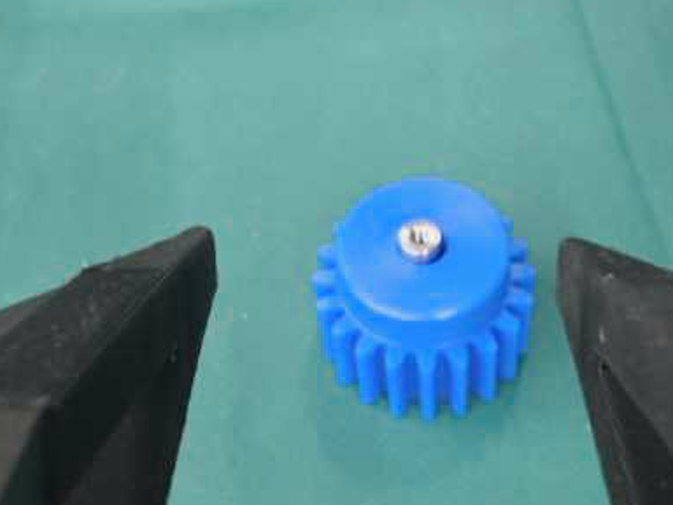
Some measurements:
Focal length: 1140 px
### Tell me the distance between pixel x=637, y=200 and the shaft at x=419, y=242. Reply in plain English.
As the crow flies, pixel x=637, y=200 to the shaft at x=419, y=242 is 9.6 centimetres.

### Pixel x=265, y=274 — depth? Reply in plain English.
In this image, the depth of pixel x=265, y=274 is roughly 37.2 centimetres.

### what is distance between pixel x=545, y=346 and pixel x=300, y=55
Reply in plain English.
The actual distance between pixel x=545, y=346 and pixel x=300, y=55 is close to 15.2 centimetres.

